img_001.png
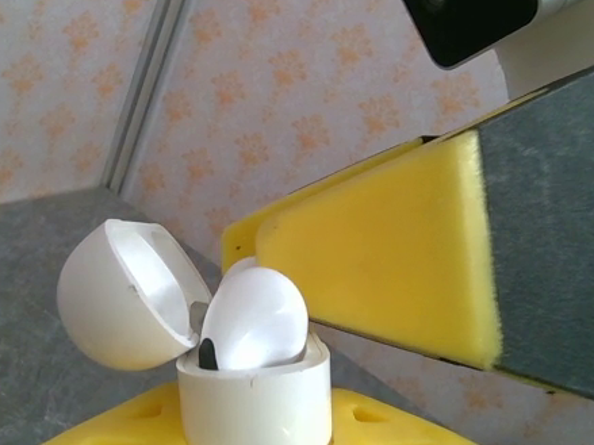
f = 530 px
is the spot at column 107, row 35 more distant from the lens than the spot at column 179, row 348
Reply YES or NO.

YES

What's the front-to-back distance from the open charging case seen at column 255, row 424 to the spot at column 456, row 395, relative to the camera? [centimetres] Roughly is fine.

64

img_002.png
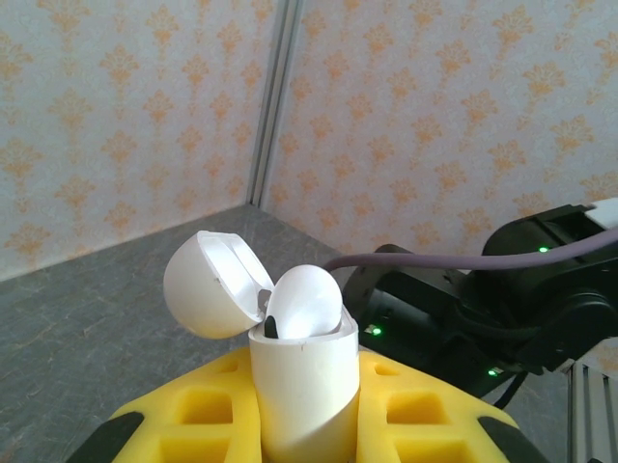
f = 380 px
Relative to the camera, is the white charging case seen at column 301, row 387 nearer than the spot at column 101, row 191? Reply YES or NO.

YES

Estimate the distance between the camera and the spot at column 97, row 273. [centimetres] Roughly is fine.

57

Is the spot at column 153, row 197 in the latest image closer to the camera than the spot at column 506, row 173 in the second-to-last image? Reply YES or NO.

NO

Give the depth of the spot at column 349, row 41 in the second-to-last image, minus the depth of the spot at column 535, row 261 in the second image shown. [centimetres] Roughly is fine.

47

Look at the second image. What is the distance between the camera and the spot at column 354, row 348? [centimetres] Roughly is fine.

7

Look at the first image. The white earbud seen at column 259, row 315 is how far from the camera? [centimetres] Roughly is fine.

7

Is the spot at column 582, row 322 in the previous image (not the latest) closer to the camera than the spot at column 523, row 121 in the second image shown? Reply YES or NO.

YES

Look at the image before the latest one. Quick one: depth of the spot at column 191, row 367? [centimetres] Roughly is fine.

7

